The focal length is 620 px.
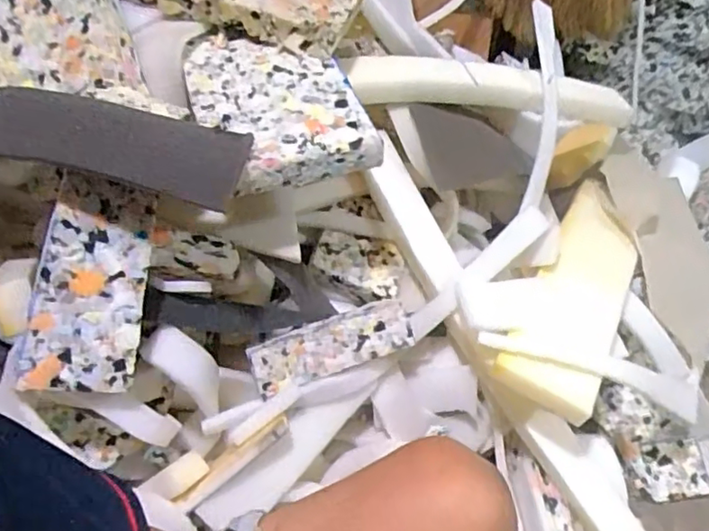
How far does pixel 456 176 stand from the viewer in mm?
901

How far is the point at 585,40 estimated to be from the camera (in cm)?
125.4

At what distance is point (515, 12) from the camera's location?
1147 millimetres

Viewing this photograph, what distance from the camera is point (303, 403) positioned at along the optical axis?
694 millimetres

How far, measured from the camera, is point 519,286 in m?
0.736

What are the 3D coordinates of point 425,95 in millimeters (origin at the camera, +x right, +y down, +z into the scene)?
(88, -209, 758)

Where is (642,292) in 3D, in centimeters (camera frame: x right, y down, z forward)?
(41.0, 3.8, 86.5)

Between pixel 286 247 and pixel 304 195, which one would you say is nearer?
pixel 286 247

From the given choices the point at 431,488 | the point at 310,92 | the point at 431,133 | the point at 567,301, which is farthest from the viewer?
the point at 431,133

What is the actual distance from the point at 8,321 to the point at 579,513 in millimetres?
642

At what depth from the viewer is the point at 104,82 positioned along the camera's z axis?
616 mm

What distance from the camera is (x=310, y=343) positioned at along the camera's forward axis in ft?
2.264

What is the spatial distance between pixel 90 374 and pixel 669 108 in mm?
1199

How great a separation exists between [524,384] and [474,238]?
320 mm

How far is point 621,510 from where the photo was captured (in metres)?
0.720

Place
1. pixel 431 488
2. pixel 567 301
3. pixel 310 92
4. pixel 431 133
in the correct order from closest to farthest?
pixel 431 488, pixel 310 92, pixel 567 301, pixel 431 133

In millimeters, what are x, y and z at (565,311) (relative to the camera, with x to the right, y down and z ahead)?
(251, 55, 728)

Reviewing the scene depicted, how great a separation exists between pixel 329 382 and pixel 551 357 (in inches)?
9.79

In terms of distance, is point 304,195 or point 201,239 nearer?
point 201,239

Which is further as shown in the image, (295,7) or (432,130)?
(432,130)

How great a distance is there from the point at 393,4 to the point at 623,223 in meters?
0.464

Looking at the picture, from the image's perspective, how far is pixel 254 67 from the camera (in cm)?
67.2

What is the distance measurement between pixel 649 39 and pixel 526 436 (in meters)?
1.010
